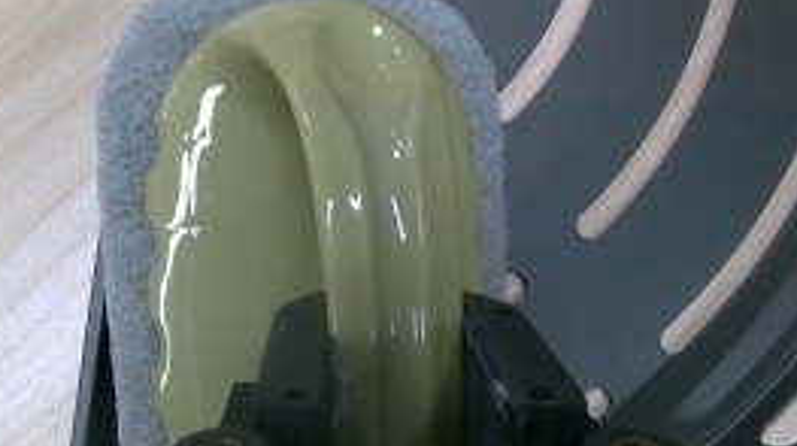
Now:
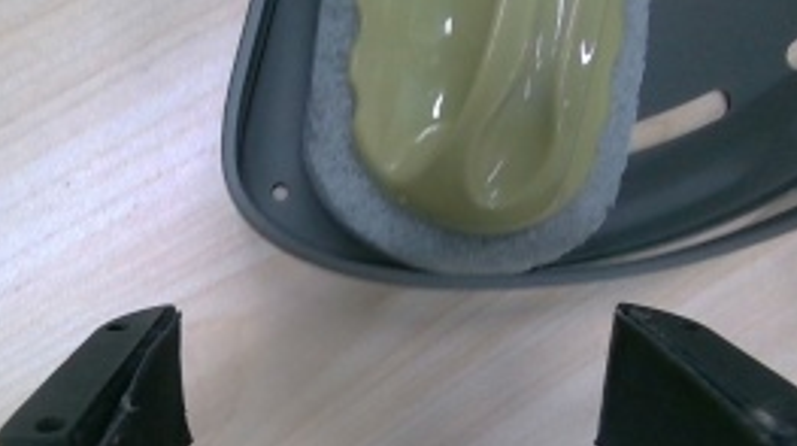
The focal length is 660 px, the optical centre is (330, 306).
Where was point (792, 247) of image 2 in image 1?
out of view
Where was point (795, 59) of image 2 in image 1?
[670, 343]
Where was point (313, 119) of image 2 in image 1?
out of view
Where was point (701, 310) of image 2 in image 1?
out of view
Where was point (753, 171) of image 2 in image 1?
out of view
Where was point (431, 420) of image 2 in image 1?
out of view
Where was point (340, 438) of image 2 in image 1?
out of view
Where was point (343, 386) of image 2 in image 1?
out of view
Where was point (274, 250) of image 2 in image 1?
out of view
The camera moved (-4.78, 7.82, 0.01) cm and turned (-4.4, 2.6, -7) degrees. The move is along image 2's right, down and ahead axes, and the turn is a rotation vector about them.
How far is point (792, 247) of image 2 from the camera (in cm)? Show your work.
In image 1: out of view, so can't triangulate
Depth ~ 19.5 cm
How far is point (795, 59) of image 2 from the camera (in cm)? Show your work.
In image 1: (670, 343)
Lens distortion: small
Without the rotation = (670, 343) rotated by (4.4, -2.6, 7) degrees = (628, 330)
Disparity in y = 330 - 59 = 271 px
Pixels from centre = 330 - 306 = 24 px
Depth = (focal length * move down - pixels from centre * move ahead) / disparity = (660 * 7.82 - 24 * 0.01) / 271 = (5161.2 - 0.24) / 271 = 5160.96 / 271 = 19.0 cm
